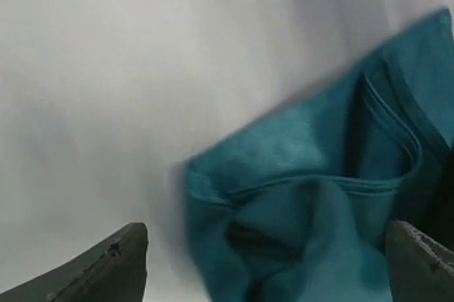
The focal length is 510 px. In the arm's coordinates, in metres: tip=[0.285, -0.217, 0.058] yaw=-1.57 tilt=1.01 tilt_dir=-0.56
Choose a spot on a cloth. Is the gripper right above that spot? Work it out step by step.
Cloth: pixel (295, 197)
Where the gripper would land: (174, 211)
Gap right in the picture ≈ 0.043 m
Gap up in the picture ≈ 0.003 m
Picture right, in the arm's axes = (cos(yaw), sin(yaw)) = (cos(-1.57), sin(-1.57)) = (0.001, -1.000)
Picture up, in the arm's axes = (-sin(yaw), cos(yaw)) = (1.000, 0.001)
Move = gap right × picture right + gap up × picture up = 0.043 × (0.001, -1.000) + 0.003 × (1.000, 0.001) = (0.003, -0.043) m
Goal = tip + move = (0.285, -0.217) + (0.003, -0.043) = (0.288, -0.260) m
Length of the move = √(0.003² + (-0.043)²) = 0.043 m
Lined up (within 0.02 m)? 0.043 ≥ 0.02, so no
